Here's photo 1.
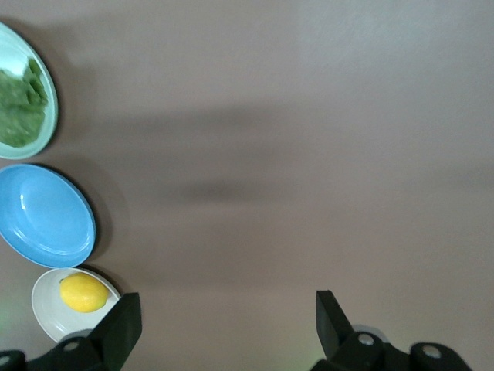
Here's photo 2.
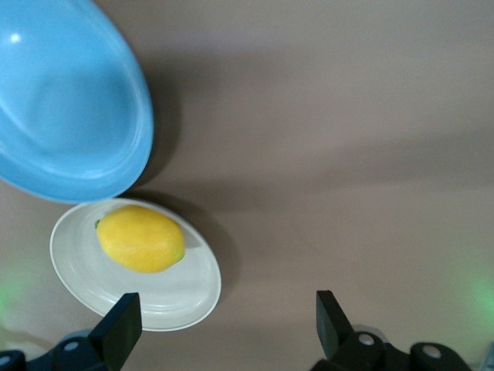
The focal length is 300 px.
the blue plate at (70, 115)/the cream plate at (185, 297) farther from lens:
the cream plate
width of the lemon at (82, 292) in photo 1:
6.1 cm
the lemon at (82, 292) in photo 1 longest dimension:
8.9 cm
